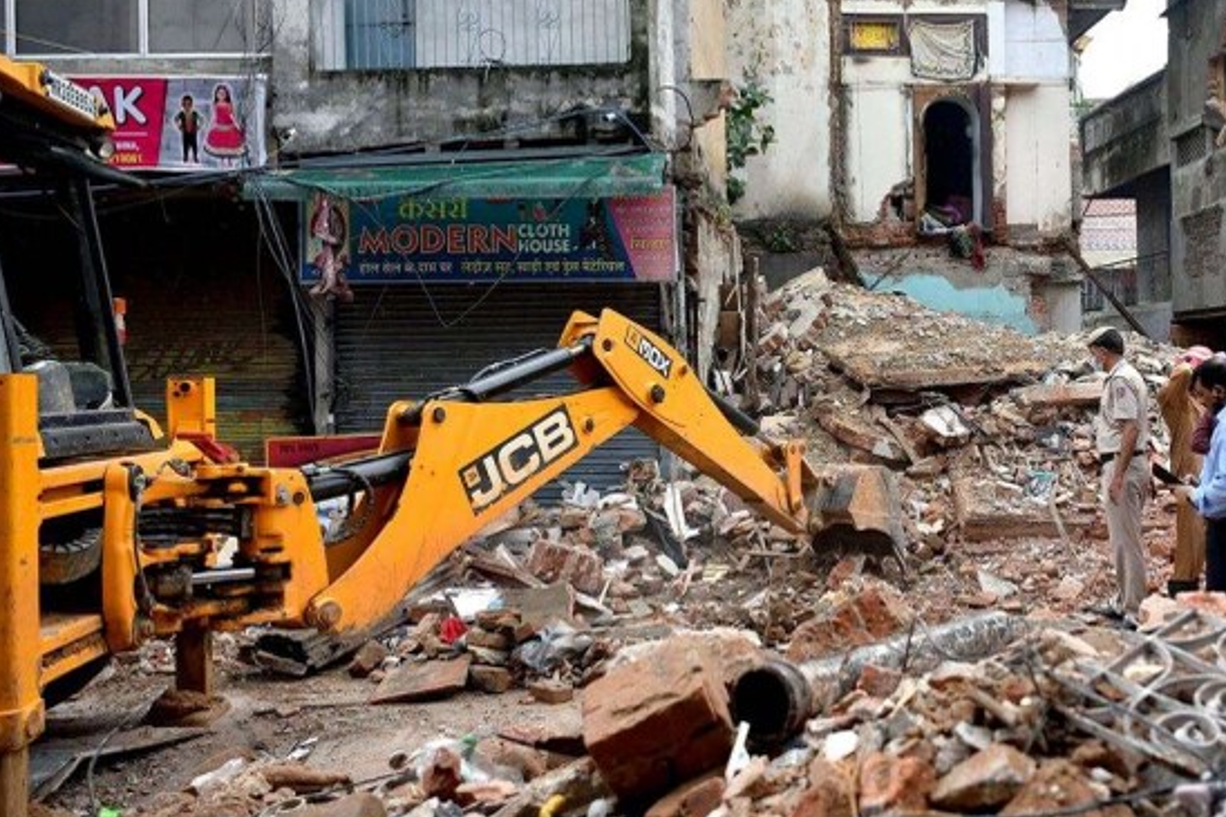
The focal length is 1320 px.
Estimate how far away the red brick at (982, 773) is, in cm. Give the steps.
Edge pixels: (947, 810), (1021, 751)
Actual size ≈ 21.9 cm
Size in the image = sqrt((1021 - 947)^2 + (810 - 751)^2) = 95 px
Depth = focal length * actual size / size in the image = 1320 * 21.9 / 95 = 304.3 cm
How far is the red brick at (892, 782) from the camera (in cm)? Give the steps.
Edge pixels: (859, 780), (935, 779)
Actual size ≈ 18.3 cm
Size in the image = sqrt((935 - 859)^2 + (780 - 779)^2) = 76 px
Depth = focal length * actual size / size in the image = 1320 * 18.3 / 76 = 317.8 cm
